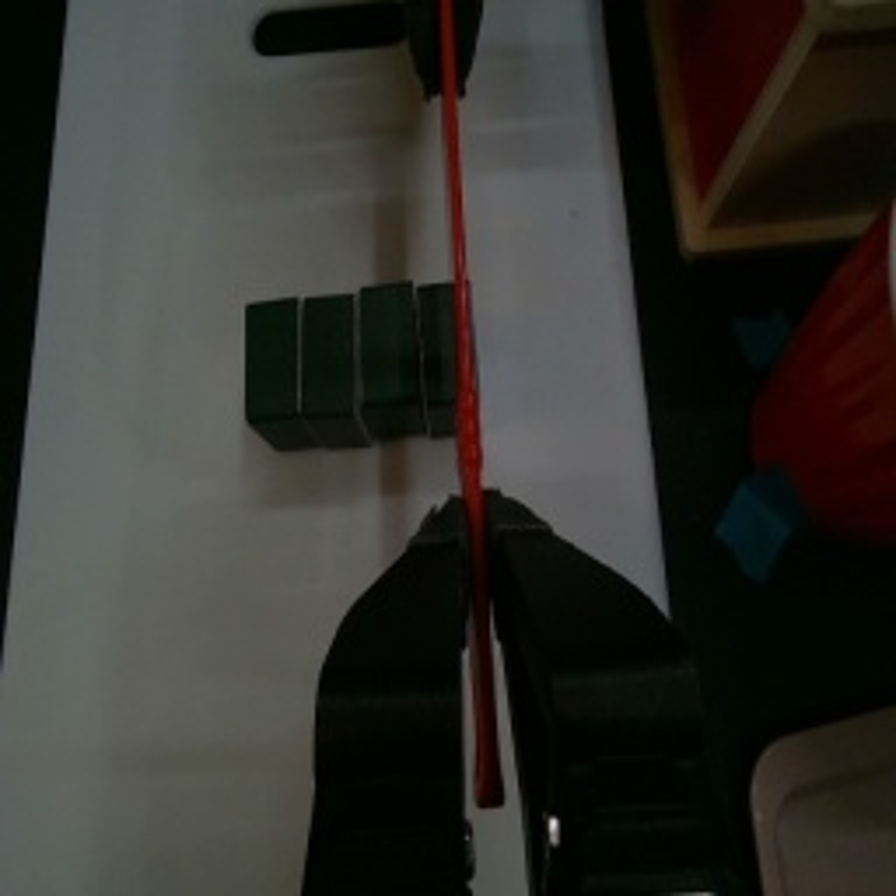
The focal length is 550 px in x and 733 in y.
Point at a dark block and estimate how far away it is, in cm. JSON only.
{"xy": [330, 372], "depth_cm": 19.7}
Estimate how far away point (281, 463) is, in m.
0.231
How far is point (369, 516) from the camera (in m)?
0.226
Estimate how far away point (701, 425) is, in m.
0.229
